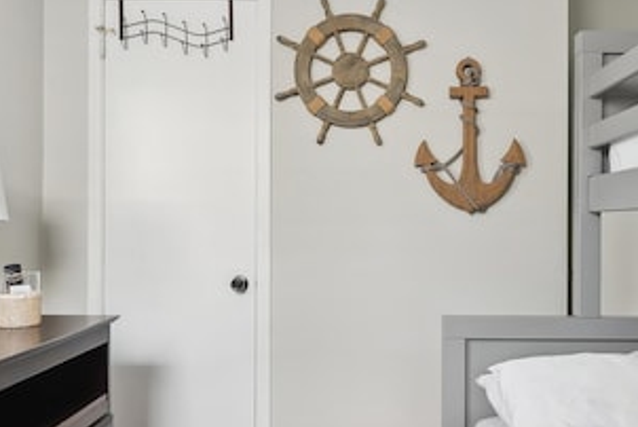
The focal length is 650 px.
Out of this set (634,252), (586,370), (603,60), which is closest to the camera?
(586,370)

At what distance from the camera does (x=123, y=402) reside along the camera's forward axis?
9.09 feet

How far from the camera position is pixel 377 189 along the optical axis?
2.67 meters

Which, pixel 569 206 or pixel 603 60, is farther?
pixel 569 206

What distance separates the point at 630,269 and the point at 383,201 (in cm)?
152

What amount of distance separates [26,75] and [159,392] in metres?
1.38

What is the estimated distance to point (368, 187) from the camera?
2.67m

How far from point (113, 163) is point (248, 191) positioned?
1.90 feet

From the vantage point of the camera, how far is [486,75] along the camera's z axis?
8.73ft

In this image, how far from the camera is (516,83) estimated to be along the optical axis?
2.65 metres

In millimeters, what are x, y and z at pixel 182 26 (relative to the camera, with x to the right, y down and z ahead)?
(-563, -777, 2786)

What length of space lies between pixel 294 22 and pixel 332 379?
1.48m

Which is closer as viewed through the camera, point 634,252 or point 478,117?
point 478,117

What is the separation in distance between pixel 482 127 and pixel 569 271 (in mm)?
751

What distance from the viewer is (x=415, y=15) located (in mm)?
2694

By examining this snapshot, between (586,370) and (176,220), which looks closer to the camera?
(586,370)

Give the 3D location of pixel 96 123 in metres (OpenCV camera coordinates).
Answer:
(-0.92, -0.37, 2.76)

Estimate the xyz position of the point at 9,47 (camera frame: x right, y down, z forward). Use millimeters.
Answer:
(-1147, -614, 2515)

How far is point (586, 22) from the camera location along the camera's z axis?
343 cm

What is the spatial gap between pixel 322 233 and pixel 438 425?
926 millimetres

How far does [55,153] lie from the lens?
2.76 m

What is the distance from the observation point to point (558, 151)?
2.64m

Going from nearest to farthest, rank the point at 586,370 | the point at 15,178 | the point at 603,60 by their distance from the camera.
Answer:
the point at 586,370
the point at 603,60
the point at 15,178
